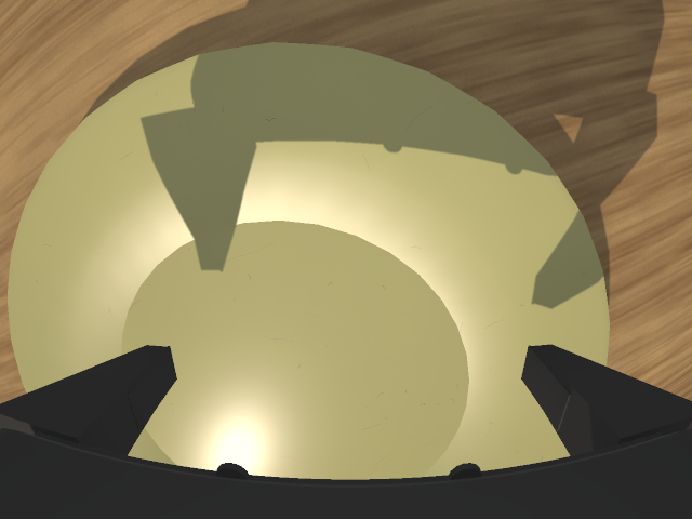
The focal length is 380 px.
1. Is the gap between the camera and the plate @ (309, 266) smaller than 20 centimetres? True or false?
true
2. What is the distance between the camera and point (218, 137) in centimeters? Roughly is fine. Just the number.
10
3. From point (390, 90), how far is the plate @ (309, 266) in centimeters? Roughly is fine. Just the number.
6
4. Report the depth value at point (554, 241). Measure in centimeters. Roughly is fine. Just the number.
10
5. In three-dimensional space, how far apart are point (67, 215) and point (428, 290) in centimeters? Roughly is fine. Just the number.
12
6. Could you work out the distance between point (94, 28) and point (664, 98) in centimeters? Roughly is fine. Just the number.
22
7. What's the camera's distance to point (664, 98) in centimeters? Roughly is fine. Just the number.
10
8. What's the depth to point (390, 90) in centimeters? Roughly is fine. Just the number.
9
